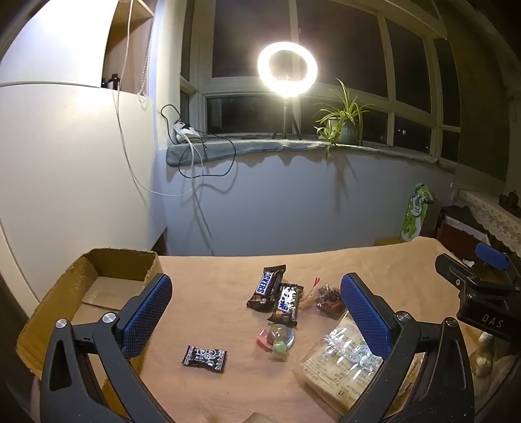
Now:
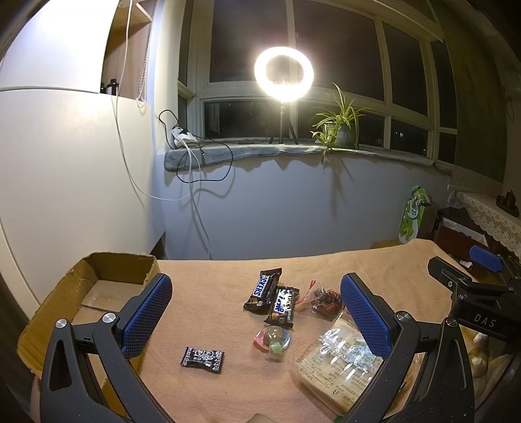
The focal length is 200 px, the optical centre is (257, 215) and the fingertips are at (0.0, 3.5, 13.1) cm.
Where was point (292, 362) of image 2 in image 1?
[296, 362]
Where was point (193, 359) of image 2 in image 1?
[195, 358]
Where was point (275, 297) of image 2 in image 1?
[279, 294]
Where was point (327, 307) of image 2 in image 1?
[332, 306]
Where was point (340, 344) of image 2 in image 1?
[346, 344]
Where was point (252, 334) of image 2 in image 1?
[255, 332]
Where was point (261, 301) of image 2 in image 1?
[264, 298]
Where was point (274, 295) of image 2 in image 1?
[277, 292]
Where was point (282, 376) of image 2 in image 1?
[285, 376]
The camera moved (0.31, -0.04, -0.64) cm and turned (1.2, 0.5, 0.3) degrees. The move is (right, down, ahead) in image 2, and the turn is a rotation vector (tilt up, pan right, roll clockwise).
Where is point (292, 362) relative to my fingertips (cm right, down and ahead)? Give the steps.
Match in image 1: (296, 362)
Lens distortion: too large to triangulate
Depth ≈ 18.4 cm
Right of the camera ≈ 4.1 cm
Down from the camera ≈ 17.2 cm
From the fingertips = (right, down, depth) - fingertips = (4.1, 17.2, 18.4) - (0.0, 3.5, 13.1) = (4.1, 13.7, 5.3) cm
Is that point where the fingertips would close? no
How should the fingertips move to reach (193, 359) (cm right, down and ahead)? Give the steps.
Match in image 1: (195, 358)
Lens distortion: too large to triangulate
Depth ≈ 18.0 cm
Right of the camera ≈ -7.5 cm
Down from the camera ≈ 16.9 cm
From the fingertips = (right, down, depth) - fingertips = (-7.5, 16.9, 18.0) - (0.0, 3.5, 13.1) = (-7.5, 13.4, 4.9) cm
Is that point where the fingertips would close? no
